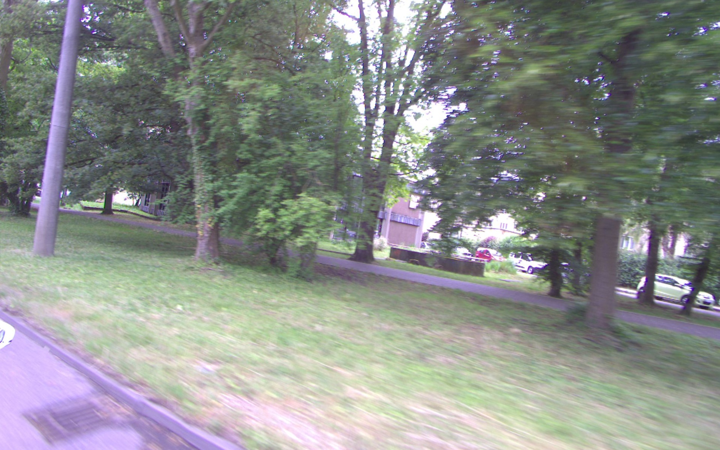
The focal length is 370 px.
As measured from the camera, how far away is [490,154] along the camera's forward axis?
213 inches

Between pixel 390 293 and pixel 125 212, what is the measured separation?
36280 millimetres

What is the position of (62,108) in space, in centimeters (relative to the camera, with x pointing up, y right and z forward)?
(253, -624, 770)

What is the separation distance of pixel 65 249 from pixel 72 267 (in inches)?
146

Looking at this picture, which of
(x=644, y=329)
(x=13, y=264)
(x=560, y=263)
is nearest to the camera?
(x=13, y=264)

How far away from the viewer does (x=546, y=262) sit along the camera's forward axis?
14.4 m

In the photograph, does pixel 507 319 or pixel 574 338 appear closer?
pixel 574 338

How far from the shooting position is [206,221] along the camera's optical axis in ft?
30.3

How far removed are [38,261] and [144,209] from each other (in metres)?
38.0

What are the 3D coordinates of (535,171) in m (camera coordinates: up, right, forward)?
(0.84, 2.37, 5.06)

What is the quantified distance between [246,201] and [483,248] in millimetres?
34560

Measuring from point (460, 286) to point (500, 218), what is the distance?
688 cm

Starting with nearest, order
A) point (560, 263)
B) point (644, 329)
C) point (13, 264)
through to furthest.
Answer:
point (13, 264) → point (644, 329) → point (560, 263)

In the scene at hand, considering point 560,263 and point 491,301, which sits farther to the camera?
point 560,263

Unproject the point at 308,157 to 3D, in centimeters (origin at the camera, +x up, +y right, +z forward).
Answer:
(174, -126, 864)

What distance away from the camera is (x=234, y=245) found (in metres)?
16.6

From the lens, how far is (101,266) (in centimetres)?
776

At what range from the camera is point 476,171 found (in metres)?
5.46

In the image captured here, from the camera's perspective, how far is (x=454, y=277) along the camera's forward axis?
16322mm

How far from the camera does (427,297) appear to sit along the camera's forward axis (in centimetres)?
980

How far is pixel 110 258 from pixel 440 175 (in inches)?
331

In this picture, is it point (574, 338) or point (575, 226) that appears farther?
point (574, 338)

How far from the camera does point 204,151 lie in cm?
932
